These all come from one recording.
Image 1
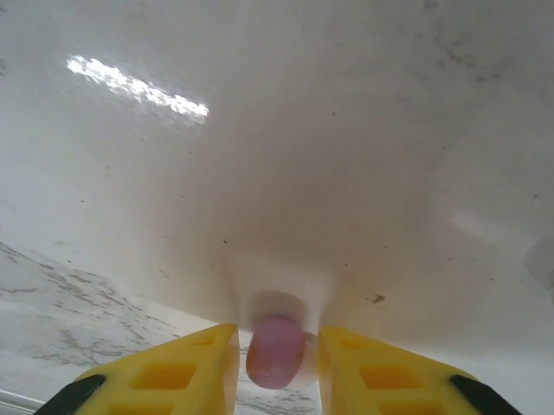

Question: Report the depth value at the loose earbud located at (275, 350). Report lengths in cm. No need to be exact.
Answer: 9 cm

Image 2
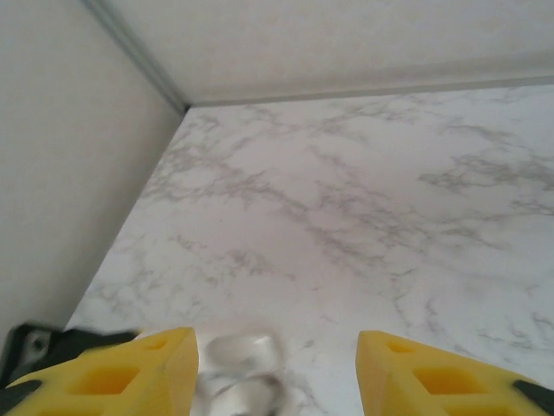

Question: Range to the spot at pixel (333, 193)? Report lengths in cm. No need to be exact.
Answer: 54 cm

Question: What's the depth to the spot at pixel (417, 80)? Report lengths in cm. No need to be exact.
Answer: 59 cm

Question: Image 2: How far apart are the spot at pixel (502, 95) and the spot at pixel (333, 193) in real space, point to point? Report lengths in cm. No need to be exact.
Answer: 28 cm

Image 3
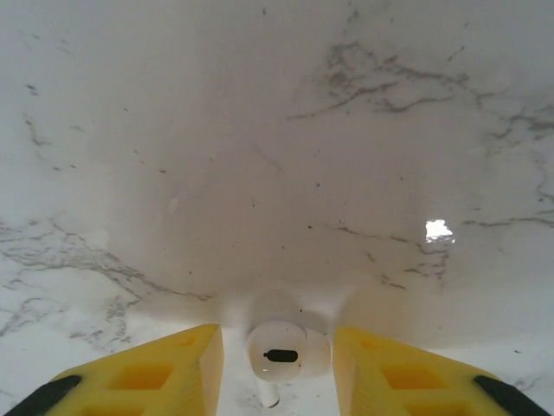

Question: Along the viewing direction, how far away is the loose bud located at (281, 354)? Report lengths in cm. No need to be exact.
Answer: 9 cm

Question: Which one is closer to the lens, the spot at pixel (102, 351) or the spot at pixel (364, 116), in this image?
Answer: the spot at pixel (364, 116)

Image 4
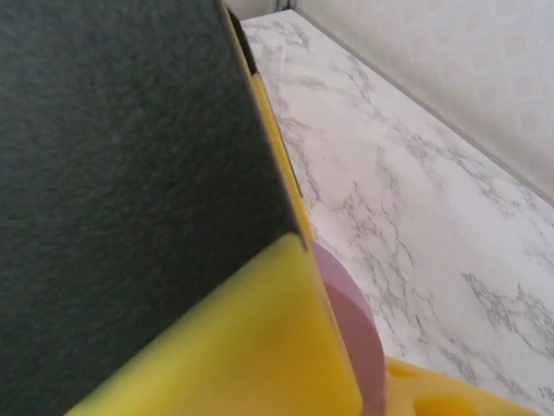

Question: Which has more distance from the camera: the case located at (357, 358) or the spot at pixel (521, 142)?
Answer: the spot at pixel (521, 142)

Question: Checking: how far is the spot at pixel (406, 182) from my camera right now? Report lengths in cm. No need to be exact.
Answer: 52 cm

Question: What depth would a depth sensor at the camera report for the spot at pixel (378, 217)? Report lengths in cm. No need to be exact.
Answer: 48 cm

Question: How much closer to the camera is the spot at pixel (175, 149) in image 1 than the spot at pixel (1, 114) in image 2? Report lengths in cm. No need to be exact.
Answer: 51 cm

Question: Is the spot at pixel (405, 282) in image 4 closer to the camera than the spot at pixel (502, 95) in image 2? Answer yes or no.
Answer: yes

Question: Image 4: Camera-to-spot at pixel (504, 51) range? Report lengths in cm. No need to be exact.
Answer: 53 cm

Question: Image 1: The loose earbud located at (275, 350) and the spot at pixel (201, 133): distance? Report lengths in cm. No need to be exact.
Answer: 6 cm

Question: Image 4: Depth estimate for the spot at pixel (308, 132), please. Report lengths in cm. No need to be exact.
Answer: 57 cm

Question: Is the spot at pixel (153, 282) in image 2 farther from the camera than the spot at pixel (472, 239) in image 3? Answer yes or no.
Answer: yes

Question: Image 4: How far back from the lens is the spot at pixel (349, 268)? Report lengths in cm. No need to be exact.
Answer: 43 cm

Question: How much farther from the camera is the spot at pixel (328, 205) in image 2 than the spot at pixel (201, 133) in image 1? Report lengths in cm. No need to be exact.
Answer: 47 cm

